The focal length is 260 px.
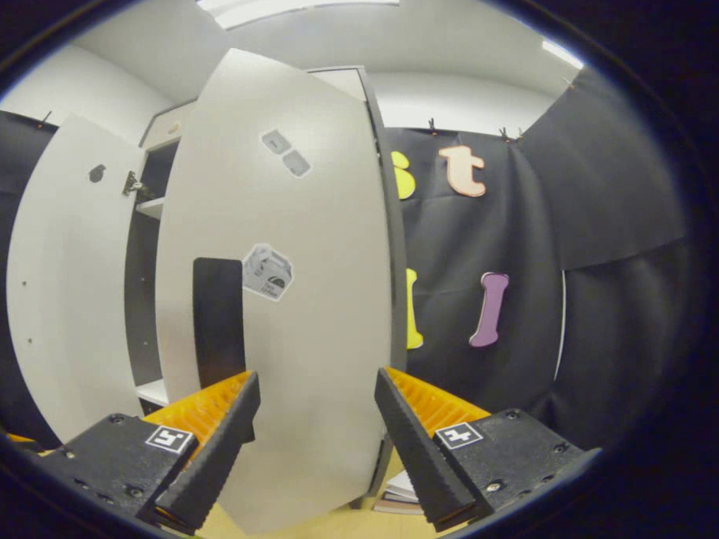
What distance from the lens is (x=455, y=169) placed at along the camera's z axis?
0.906 m

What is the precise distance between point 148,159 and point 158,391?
0.607 metres

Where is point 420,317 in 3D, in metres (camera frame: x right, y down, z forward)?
(0.207, 0.179, 0.809)

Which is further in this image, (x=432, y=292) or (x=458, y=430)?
(x=432, y=292)

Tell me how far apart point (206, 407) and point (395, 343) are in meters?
0.246

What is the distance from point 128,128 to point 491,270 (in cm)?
117.1

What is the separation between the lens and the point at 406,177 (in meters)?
0.899

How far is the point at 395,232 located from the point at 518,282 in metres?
0.756

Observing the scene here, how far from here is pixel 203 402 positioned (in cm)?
8.9

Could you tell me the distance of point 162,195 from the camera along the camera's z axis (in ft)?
1.466

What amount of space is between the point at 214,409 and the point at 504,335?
0.965 meters

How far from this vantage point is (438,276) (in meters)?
0.830

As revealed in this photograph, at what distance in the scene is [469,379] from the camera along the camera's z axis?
79.9cm

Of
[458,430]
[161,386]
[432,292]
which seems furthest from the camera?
[432,292]

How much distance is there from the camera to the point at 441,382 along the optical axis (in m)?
0.797

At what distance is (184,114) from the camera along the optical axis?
0.363 meters

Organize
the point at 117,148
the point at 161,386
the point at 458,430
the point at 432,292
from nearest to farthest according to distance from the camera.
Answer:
the point at 458,430, the point at 117,148, the point at 161,386, the point at 432,292

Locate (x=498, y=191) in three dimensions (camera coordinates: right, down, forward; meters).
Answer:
(0.583, -0.354, 0.876)

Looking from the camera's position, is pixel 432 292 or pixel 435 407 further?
pixel 432 292

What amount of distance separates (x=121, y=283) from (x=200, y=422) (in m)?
0.477

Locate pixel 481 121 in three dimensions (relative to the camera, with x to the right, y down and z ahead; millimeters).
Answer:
(667, -831, 965)

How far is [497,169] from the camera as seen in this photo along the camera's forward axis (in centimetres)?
89.3

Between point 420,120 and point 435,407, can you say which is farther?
point 420,120
